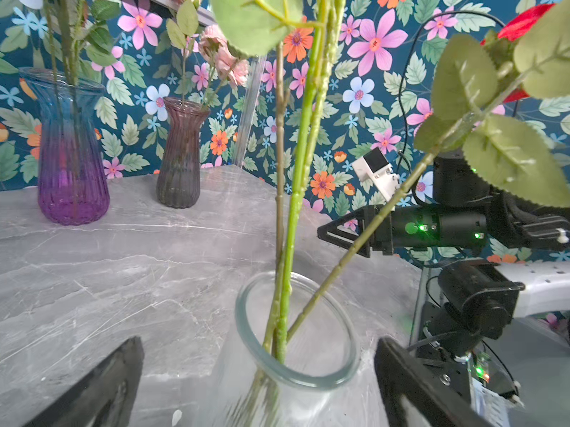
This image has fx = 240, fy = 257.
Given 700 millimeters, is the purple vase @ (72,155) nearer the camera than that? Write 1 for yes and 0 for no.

1

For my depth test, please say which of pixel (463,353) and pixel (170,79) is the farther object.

The more distant is pixel (170,79).

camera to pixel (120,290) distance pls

321 millimeters.

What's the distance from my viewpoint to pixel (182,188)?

The depth is 533 millimeters.

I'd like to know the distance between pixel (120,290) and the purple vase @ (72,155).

My estimate is 221 millimeters.

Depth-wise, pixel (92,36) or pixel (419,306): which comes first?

The closer one is pixel (92,36).

